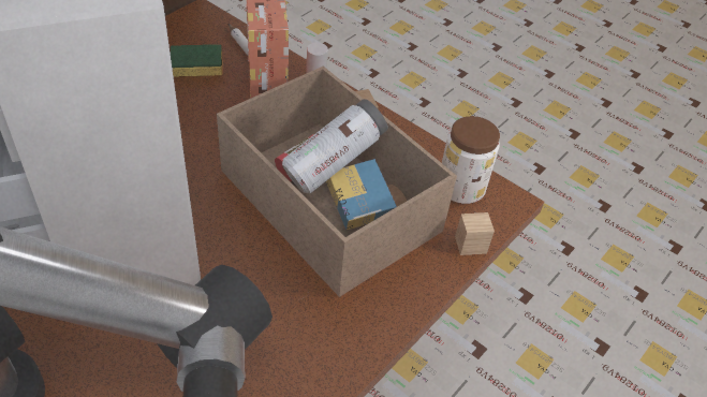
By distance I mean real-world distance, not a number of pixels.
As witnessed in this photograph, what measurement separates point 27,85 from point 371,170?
0.50m

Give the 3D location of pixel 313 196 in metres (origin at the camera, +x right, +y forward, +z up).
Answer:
(-0.062, 1.122, 0.003)

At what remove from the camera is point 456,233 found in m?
1.08

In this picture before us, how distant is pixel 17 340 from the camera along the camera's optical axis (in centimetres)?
77.5

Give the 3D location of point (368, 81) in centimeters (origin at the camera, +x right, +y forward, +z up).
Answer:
(4.9, 237.6, 38.5)

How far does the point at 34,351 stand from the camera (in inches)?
35.92

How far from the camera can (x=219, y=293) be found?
28.85 inches

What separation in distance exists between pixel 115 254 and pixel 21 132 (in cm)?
22.8

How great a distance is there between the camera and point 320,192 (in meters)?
1.13

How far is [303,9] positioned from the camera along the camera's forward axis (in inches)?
103.59

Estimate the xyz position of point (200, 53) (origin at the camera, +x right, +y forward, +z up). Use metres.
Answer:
(-0.279, 1.307, 0.265)

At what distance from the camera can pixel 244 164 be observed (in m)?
1.06

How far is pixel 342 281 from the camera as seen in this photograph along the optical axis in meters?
0.98

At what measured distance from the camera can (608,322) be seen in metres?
1.81

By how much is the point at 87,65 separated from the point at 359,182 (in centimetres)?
44.2
